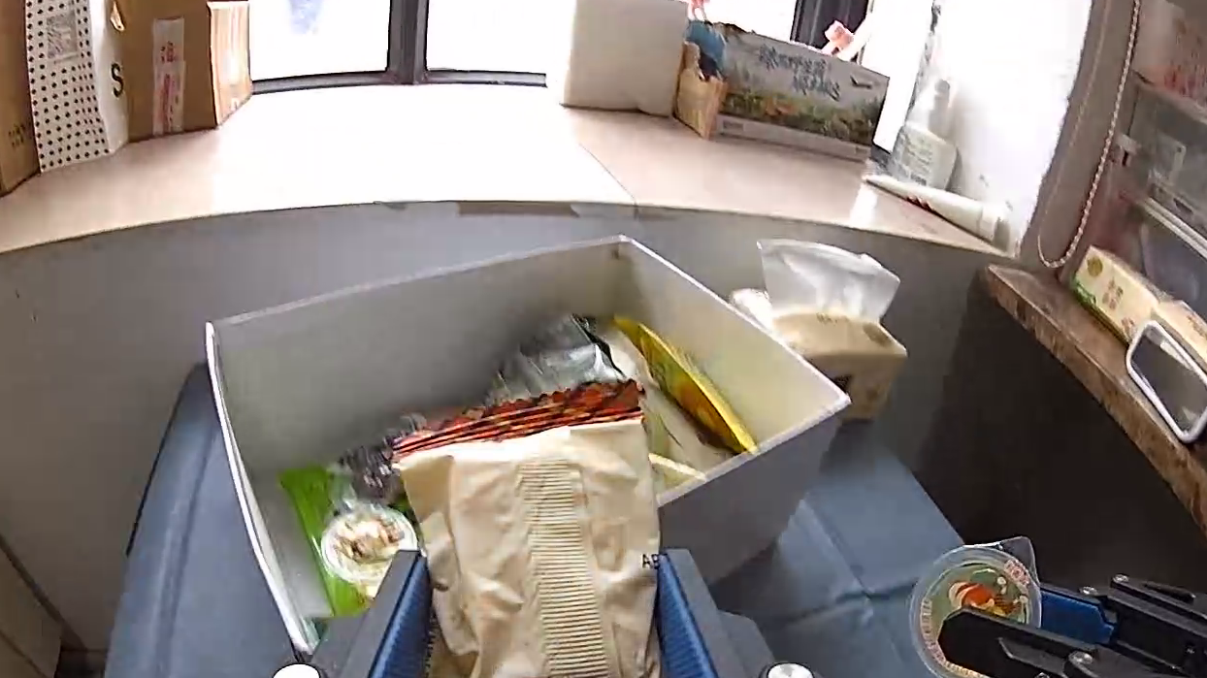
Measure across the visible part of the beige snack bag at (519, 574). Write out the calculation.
Physical size ≈ 4.4 cm
Endpoints: (434, 579), (651, 567)
Apparent size = √((651 − 434)² + (579 − 567)²) = 217 px
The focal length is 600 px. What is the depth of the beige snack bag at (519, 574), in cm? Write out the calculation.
Distance = focal length × physical size ÷ apparent size = 600 × 4.4 ÷ 217 = 12.2 cm
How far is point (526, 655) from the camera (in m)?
0.103
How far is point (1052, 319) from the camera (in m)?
0.474
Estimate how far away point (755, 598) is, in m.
0.329
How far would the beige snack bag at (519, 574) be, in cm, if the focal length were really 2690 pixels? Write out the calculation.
Distance = focal length × physical size ÷ apparent size = 2690 × 4.4 ÷ 217 = 54.5 cm
